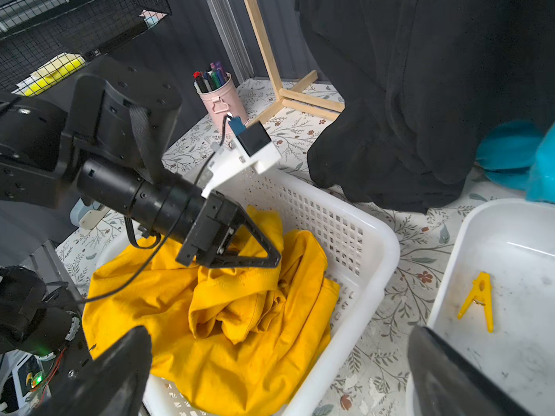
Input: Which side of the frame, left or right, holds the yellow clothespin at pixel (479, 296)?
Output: right
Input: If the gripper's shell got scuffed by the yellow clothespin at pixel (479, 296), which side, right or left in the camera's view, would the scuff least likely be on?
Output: left
